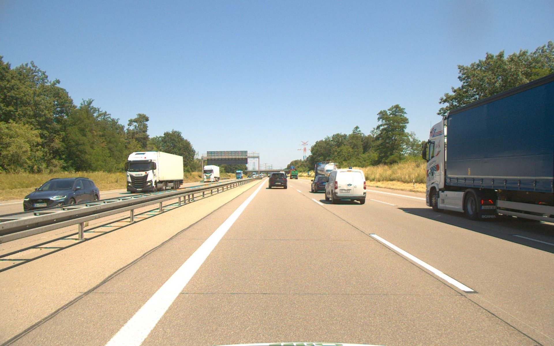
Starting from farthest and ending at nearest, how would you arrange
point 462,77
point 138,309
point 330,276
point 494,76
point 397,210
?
1. point 462,77
2. point 494,76
3. point 397,210
4. point 330,276
5. point 138,309

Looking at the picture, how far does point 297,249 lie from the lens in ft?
31.4

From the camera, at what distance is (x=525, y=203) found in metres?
13.2

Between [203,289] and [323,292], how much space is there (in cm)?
159

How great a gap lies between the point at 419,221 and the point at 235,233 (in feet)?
22.2

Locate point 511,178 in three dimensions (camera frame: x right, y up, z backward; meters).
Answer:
(6.81, -0.23, -13.79)

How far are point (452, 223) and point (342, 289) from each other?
9761 millimetres

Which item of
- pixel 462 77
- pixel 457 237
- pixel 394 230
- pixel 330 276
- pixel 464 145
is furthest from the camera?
pixel 462 77

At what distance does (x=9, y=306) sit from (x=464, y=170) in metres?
15.5

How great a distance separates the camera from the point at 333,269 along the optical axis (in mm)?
7556

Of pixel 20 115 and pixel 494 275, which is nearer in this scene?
pixel 494 275

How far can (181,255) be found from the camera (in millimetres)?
8732

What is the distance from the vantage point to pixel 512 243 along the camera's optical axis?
417 inches

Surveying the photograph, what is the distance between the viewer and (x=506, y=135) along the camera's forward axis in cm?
1415

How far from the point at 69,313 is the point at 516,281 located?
600 centimetres

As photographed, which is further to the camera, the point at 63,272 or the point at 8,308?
the point at 63,272

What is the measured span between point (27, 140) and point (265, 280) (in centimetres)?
6874

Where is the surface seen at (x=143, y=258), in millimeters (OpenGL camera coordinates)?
(-2483, -1517, -8372)

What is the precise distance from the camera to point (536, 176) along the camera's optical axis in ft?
41.3

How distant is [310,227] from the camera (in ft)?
44.5

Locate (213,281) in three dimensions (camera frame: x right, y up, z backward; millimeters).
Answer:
(-976, -1522, -6670)

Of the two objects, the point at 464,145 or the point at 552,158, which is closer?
the point at 552,158

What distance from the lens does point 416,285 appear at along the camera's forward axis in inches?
258
